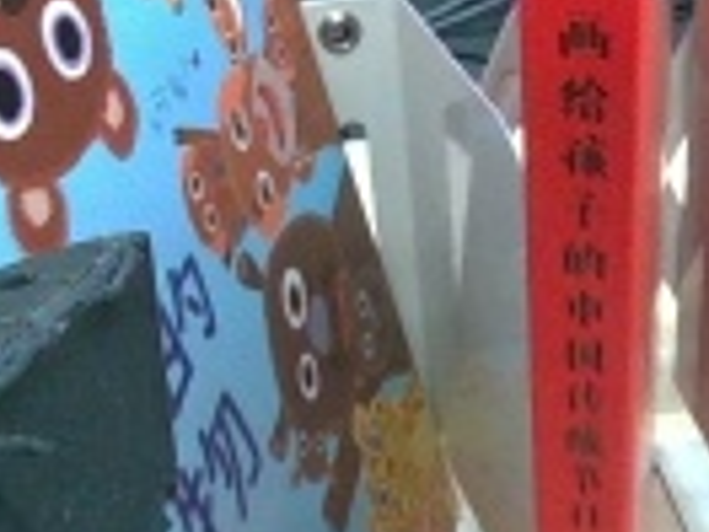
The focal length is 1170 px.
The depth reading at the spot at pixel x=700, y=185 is twenty-nine centimetres.
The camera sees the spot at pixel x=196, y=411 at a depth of twenty centimetres.
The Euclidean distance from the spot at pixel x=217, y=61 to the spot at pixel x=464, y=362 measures eleven centimetres.
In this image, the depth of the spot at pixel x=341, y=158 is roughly twenty-eight centimetres.
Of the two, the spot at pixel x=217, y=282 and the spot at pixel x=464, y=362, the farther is the spot at pixel x=464, y=362.
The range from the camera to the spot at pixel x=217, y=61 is twenty-two centimetres.
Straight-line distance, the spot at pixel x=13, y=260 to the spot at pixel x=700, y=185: nineteen centimetres.
